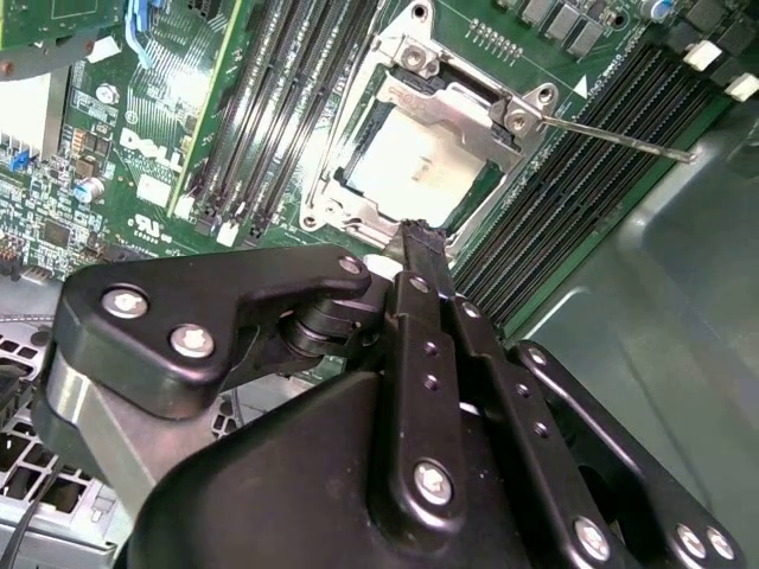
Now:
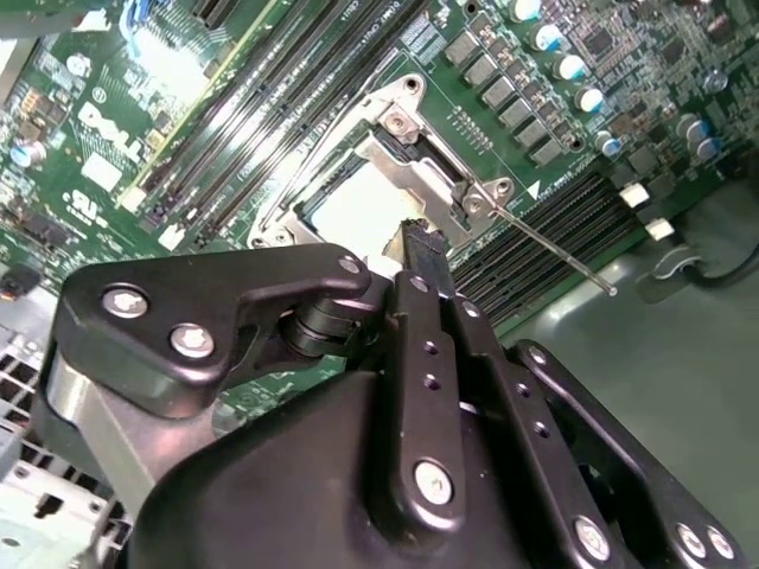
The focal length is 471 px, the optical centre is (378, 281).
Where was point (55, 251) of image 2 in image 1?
hidden
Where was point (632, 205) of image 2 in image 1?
[702, 68]
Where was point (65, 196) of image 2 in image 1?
[130, 221]
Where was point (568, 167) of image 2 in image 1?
[615, 50]
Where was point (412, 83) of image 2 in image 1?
[419, 10]
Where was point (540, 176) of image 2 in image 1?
[584, 70]
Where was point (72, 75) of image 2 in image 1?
[104, 105]
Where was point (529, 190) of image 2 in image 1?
[576, 89]
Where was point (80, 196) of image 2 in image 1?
[142, 218]
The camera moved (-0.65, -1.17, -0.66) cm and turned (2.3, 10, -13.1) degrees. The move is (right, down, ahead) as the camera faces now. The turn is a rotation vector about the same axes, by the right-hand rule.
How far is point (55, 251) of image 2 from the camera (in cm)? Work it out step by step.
Match in image 1: hidden, so can't triangulate
Depth by eye ≈ 21.5 cm
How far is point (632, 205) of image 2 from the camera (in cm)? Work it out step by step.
Match in image 1: (702, 68)
Lens distortion: small
With the camera's turn undone = (702, 68) rotated by (-2.3, -10, 13.1) degrees = (622, 171)
Disparity in y = 171 - 205 = -34 px
Pixels from centre = 171 - 281 = -110 px
Depth = (focal length · move down - pixels from centre · move ahead) / disparity = (471 · (-1.17) - (-110) · (-0.66)) / (-34) = (-551.07 - 72.6) / (-34) = -623.67 / (-34) = 18.3 cm
